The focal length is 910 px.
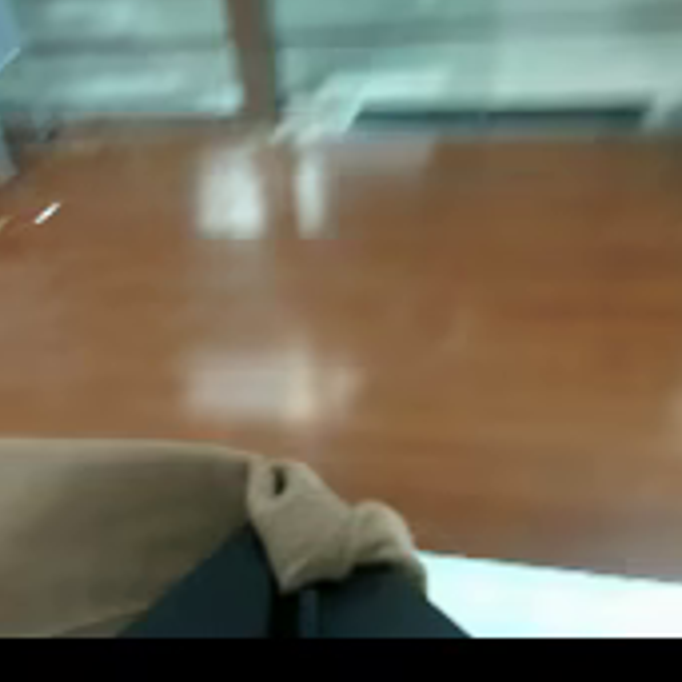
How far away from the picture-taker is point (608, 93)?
192.0 cm

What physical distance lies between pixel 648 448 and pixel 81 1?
1448mm

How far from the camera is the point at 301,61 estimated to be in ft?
6.478

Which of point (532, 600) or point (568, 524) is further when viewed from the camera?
point (568, 524)

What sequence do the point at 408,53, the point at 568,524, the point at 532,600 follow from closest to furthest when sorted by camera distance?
the point at 532,600 → the point at 568,524 → the point at 408,53

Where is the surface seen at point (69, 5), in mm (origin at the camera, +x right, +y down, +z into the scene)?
(-584, -723, 1948)

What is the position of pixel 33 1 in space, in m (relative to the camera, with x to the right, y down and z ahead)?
(-0.664, -0.734, 1.951)

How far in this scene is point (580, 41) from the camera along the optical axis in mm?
1847

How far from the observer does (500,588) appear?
32.61 inches

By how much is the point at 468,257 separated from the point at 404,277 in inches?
5.56

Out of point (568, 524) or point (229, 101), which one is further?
point (229, 101)

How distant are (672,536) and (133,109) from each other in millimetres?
1483

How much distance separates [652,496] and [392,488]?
39.0cm

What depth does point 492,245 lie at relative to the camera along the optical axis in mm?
1906

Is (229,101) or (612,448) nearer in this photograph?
(612,448)

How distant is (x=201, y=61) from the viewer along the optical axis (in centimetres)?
201.1

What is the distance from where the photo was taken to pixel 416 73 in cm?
195.7

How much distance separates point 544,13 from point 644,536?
1.025 metres

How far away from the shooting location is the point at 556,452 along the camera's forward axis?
4.904 feet

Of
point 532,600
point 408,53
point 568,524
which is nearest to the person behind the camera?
point 532,600

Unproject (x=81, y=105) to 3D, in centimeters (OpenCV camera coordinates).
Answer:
(-61.2, -55.7, 213.2)

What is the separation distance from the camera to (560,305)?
1.757m

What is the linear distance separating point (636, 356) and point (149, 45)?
1.211 metres
